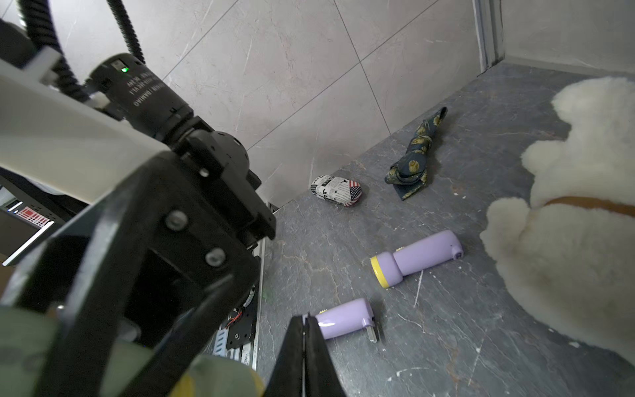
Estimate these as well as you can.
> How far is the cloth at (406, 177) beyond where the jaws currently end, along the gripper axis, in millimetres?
343
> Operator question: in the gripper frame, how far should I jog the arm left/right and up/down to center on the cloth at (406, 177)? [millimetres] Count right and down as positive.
193, 69
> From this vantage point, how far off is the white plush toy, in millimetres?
183
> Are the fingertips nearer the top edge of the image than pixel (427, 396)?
yes
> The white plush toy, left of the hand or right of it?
right
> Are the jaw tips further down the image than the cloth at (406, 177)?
yes
